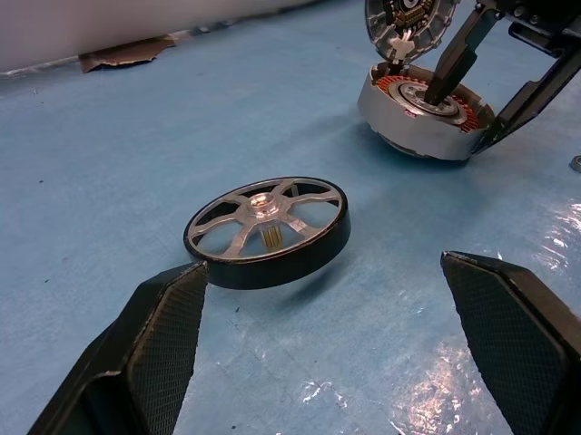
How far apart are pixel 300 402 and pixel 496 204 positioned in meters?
0.170

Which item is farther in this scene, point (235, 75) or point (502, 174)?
point (235, 75)

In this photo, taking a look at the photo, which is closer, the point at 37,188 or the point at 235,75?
the point at 37,188

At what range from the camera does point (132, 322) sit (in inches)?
2.78

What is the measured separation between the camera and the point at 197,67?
0.409 meters

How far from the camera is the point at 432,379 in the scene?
0.481 ft

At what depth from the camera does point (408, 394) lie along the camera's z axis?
0.469 feet

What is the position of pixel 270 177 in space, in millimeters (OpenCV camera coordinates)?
(-14, -30, 249)

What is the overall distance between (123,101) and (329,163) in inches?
9.02

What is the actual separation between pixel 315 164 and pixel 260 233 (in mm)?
92

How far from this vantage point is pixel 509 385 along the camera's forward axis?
0.075 meters

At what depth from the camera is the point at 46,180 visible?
25.7cm

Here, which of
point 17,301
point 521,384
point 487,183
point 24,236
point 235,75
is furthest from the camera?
point 235,75

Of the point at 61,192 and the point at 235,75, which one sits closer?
the point at 61,192

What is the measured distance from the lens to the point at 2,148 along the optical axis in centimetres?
29.7

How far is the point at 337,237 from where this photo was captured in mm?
162

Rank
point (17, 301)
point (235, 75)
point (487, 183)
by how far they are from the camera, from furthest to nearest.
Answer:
point (235, 75) > point (487, 183) > point (17, 301)

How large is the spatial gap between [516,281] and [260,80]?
347 mm

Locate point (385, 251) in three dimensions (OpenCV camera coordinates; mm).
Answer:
(52, 17, 196)

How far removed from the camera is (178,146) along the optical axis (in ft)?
0.928

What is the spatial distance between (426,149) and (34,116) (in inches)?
14.00

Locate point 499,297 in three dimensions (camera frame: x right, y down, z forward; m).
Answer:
(0.046, 0.017, 0.078)

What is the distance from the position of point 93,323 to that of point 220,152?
0.491 feet
